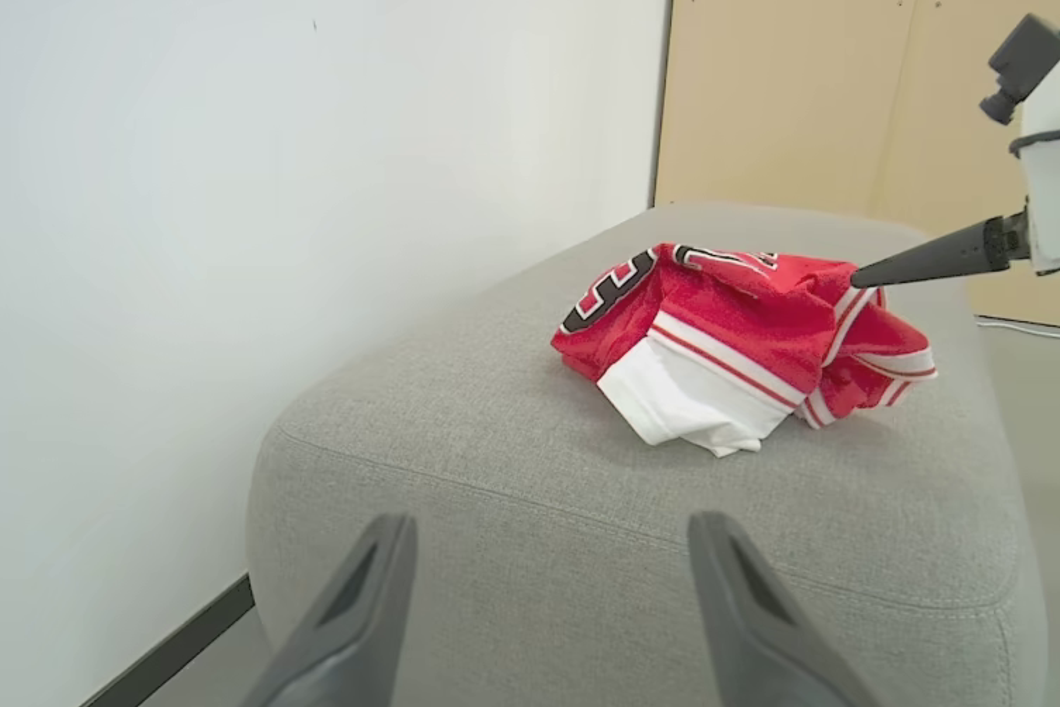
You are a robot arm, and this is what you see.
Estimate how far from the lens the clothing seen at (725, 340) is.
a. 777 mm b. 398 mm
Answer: b. 398 mm
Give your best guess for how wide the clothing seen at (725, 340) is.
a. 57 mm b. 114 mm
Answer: b. 114 mm
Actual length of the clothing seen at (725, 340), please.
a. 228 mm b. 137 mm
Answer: a. 228 mm
